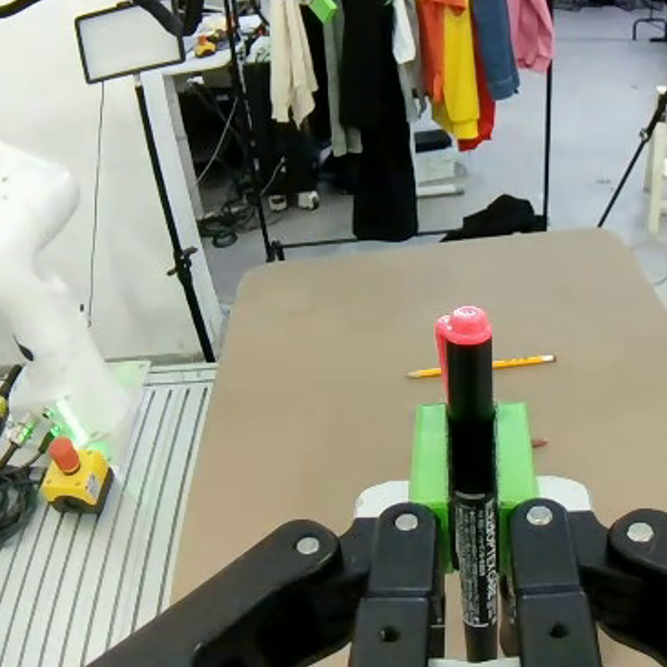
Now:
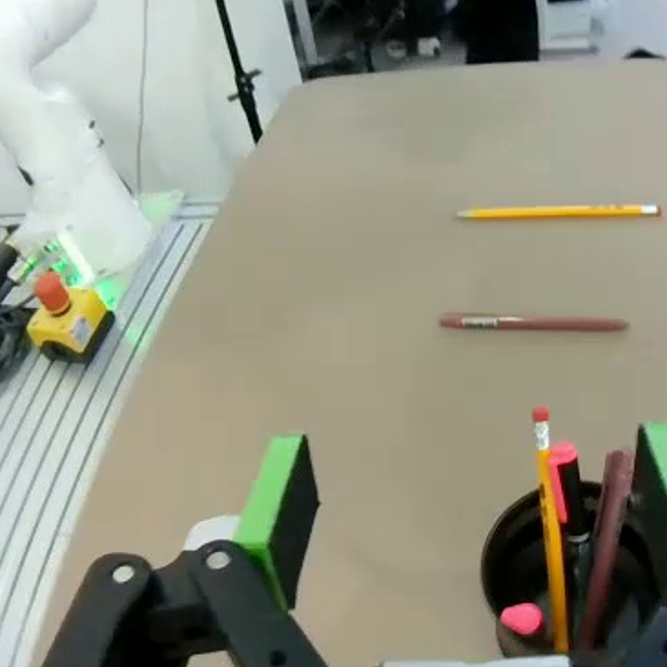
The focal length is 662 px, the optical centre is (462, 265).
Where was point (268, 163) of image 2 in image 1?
[242, 342]
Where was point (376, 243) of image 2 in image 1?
[350, 403]
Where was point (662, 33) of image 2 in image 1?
[523, 175]
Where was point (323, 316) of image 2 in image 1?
[324, 460]
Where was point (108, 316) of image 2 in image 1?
[109, 472]
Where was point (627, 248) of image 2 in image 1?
[535, 390]
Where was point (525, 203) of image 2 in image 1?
hidden
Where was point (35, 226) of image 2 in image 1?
[32, 396]
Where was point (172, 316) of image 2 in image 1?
[199, 470]
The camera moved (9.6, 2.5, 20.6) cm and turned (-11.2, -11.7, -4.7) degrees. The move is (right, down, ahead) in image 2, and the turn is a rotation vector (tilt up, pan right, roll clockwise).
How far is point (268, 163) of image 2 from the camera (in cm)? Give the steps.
Same point in image 1: (242, 342)
Lens distortion: too large to triangulate
Estimated depth ~ 69.9 cm
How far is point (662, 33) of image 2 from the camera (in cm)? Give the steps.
Same point in image 1: (523, 175)
Lens distortion: too large to triangulate
Estimated depth ~ 289.3 cm
